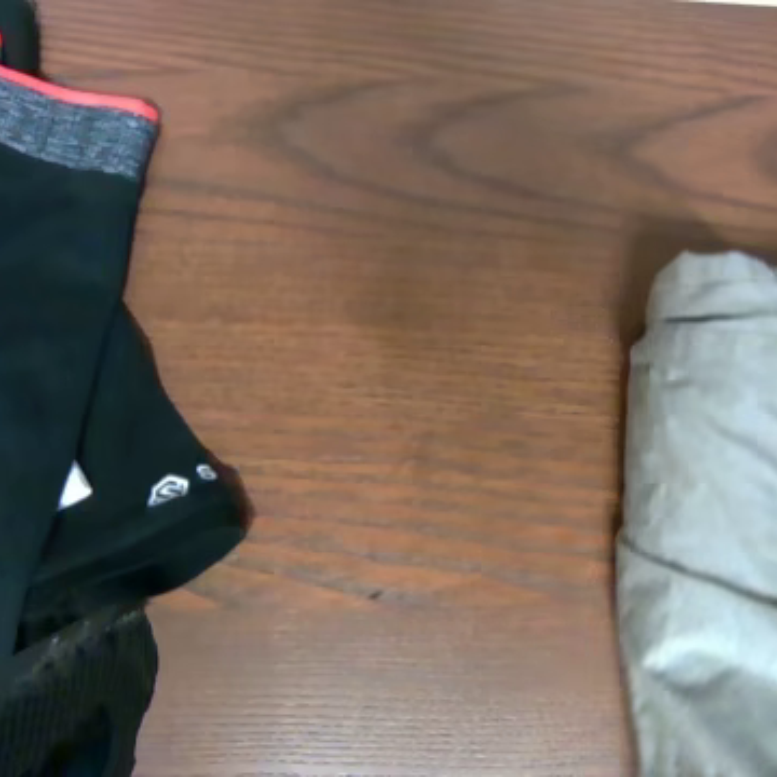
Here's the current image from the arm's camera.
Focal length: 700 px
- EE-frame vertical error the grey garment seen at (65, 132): 3.3 cm up.
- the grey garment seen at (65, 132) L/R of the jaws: Left.
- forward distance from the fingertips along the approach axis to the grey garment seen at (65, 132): 31.0 cm.
